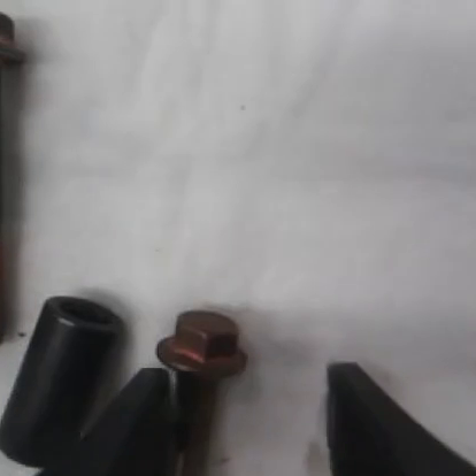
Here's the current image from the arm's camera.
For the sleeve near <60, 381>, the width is 0.7 in.
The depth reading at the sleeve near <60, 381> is 4.8 in.
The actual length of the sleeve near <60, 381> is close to 1.5 in.
